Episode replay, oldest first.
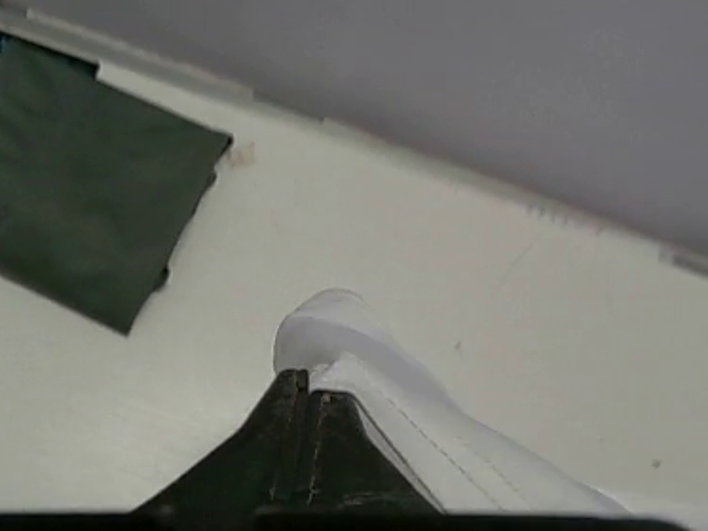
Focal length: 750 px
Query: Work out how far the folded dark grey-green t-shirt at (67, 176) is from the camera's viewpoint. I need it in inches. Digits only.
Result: 24.1
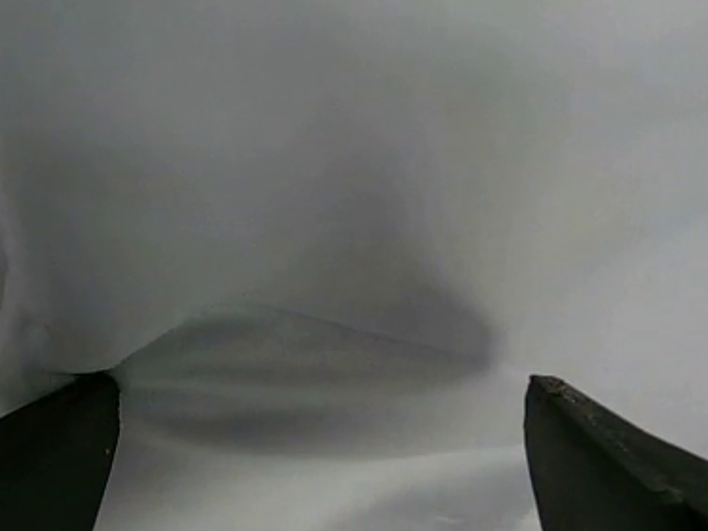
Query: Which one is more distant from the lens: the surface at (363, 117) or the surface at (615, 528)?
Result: surface at (363, 117)
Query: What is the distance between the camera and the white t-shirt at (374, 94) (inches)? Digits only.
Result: 4.9
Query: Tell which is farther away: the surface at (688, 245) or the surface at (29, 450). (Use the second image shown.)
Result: surface at (688, 245)
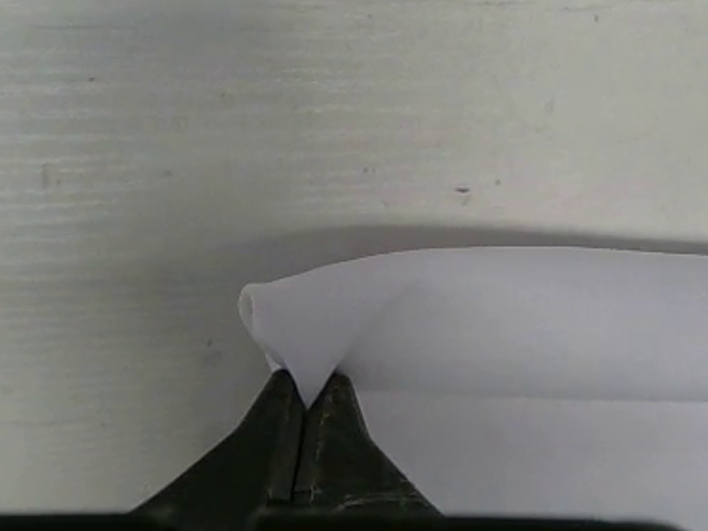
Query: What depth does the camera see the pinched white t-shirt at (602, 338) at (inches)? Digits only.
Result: 7.3
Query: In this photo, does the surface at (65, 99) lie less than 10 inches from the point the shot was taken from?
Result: Yes
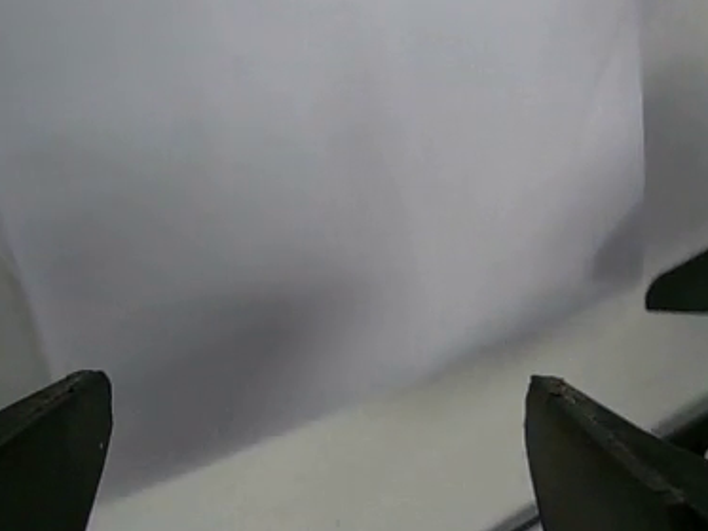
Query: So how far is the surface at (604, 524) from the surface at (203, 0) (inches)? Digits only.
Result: 6.4
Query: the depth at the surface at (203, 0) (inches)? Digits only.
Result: 7.9
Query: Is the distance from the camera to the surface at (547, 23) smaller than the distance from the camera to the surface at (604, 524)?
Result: No
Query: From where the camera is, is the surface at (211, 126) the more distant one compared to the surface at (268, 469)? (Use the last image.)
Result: No
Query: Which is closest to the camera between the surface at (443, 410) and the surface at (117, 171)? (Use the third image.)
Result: surface at (117, 171)
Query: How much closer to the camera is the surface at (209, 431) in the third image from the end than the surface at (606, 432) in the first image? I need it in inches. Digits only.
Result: 19.6
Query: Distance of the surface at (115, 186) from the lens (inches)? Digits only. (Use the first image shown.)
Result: 24.4
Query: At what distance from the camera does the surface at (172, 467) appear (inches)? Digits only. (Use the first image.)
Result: 21.8
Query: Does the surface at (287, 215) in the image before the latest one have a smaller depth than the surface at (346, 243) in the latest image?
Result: Yes
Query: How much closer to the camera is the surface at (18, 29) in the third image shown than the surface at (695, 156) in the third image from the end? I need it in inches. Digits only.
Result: 0.8
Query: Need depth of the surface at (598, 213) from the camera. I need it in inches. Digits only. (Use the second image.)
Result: 6.5
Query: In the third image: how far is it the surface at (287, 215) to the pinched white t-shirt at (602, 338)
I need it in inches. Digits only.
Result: 3.3
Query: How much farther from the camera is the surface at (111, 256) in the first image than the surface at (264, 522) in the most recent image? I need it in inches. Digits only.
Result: 11.6
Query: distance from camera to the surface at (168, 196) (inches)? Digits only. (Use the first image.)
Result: 24.8
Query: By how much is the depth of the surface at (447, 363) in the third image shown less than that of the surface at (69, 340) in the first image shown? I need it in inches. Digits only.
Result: 15.8
